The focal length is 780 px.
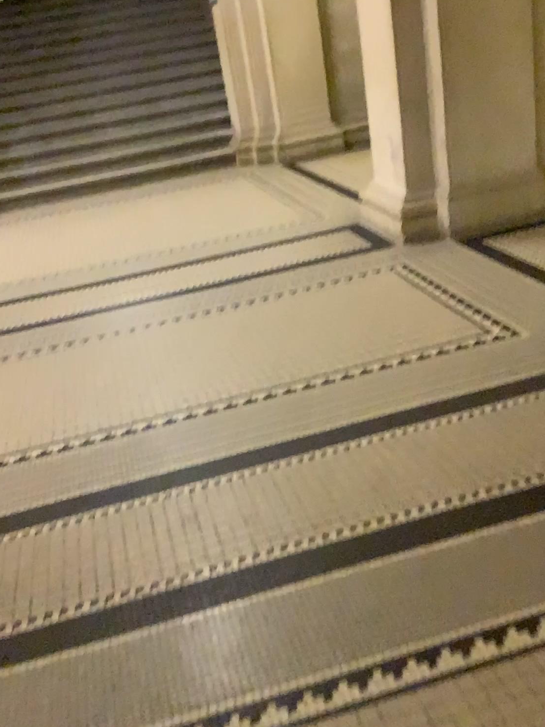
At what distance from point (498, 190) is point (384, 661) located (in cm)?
340

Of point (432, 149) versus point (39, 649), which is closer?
point (39, 649)

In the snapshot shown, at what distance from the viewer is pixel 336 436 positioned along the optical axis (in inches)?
108

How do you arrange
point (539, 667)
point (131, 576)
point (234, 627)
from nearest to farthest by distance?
point (539, 667) → point (234, 627) → point (131, 576)

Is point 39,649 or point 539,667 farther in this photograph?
point 39,649

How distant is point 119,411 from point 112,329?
1.04 m

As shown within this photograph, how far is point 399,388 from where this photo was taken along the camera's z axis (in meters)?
3.01

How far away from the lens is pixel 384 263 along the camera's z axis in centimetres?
450

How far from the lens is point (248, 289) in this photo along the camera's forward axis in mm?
4440

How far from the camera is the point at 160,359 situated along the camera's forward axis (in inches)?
144

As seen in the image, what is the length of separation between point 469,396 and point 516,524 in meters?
0.79

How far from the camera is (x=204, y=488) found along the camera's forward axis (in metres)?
2.55

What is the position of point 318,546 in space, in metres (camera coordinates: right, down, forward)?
(0.13, 0.51, 2.18)

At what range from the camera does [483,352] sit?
3.21m

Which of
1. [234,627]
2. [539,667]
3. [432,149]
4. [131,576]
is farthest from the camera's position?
[432,149]

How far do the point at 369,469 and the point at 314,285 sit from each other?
1.97 metres

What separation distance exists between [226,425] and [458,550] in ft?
3.65

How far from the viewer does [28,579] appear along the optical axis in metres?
2.23

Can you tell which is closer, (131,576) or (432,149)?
(131,576)

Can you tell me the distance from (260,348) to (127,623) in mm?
1771

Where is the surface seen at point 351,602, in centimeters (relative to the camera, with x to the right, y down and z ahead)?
(20, 59, 196)

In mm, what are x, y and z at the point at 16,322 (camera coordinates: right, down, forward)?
(-1488, -238, 4520)

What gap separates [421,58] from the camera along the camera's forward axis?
4257 millimetres
